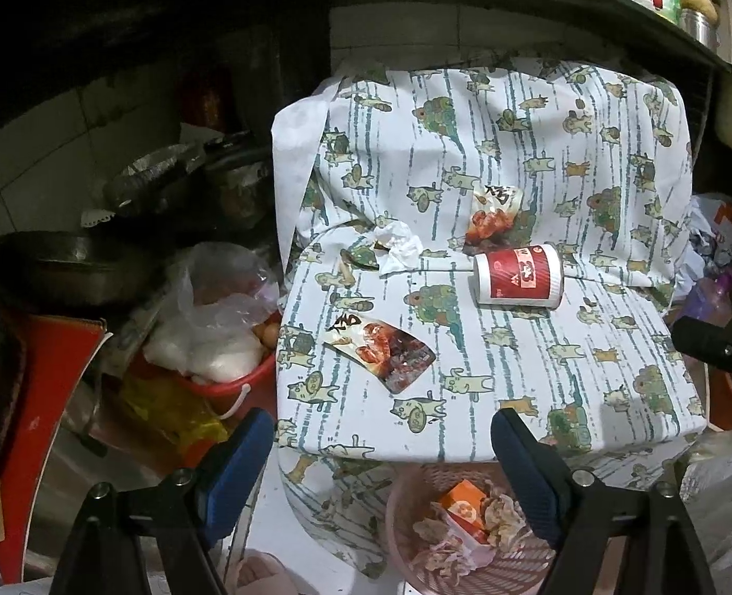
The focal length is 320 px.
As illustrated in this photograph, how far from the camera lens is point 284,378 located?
0.315 meters

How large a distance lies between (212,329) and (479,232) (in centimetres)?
40.0

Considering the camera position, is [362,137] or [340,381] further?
[362,137]

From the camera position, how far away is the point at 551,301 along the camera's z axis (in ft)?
1.112

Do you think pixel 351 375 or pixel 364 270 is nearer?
pixel 351 375

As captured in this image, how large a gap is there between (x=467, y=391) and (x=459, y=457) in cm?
7.1

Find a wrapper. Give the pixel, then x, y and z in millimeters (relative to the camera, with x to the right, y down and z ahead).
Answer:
(383,351), at (18, 56, 330)

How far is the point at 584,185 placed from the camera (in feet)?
1.184

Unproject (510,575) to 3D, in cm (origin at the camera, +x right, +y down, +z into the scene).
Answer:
(19.2, 37.0, 27.6)

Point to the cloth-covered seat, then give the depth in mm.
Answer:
(540, 390), 289 mm

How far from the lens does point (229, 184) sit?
0.431 m

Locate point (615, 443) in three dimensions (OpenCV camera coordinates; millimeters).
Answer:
(255, 144, 229)

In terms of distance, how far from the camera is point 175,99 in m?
0.564

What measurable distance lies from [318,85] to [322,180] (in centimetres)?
25.0

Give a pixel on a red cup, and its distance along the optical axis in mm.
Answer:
(519,275), 336 mm

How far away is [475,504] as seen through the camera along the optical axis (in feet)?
1.326

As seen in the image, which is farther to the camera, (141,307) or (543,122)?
(141,307)

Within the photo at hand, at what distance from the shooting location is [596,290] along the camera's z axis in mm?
398

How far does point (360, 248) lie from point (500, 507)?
43.7 centimetres

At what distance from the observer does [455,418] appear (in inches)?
10.91
